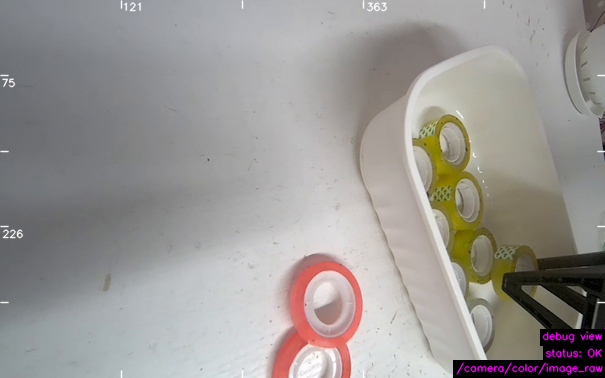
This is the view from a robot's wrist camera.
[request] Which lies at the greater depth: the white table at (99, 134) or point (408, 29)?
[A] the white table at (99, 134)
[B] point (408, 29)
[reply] [B]
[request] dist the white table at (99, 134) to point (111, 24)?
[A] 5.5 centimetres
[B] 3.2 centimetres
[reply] [A]
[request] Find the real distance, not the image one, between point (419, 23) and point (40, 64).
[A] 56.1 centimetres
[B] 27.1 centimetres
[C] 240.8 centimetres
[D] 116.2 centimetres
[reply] [B]
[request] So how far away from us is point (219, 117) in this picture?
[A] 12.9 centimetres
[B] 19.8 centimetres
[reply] [B]
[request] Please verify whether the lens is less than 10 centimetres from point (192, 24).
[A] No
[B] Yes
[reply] [A]
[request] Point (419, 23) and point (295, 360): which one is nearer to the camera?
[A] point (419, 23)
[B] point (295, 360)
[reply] [B]
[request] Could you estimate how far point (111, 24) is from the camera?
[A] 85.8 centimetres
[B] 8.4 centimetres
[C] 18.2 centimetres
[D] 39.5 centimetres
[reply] [C]
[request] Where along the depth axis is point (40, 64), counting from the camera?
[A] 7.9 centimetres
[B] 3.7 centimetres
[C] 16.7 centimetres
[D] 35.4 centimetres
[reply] [C]
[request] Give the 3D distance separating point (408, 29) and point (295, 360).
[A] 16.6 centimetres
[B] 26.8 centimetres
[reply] [B]
